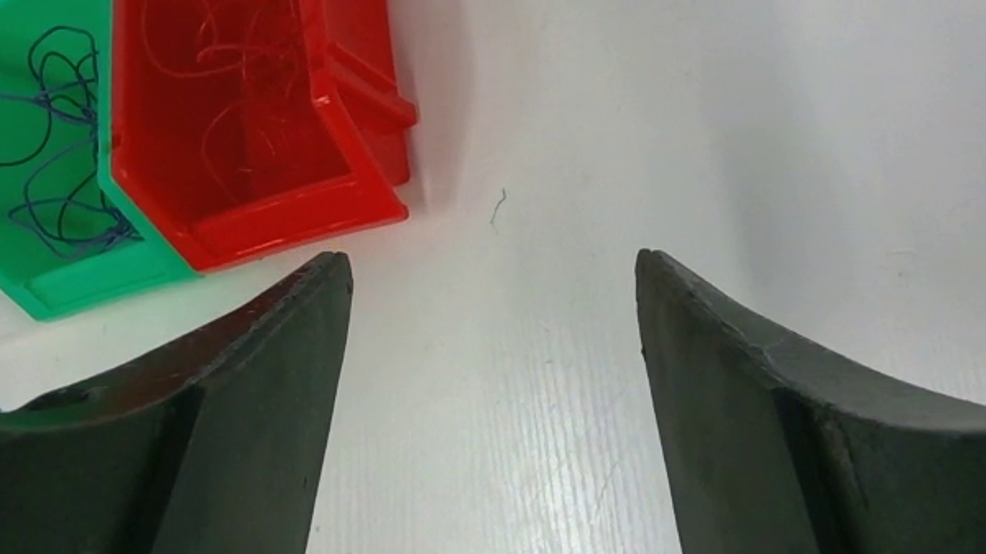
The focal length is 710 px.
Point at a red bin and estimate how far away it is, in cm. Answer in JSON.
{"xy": [265, 119], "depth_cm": 38.9}
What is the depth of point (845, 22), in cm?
27.7
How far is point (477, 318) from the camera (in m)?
0.316
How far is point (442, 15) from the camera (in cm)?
36.0
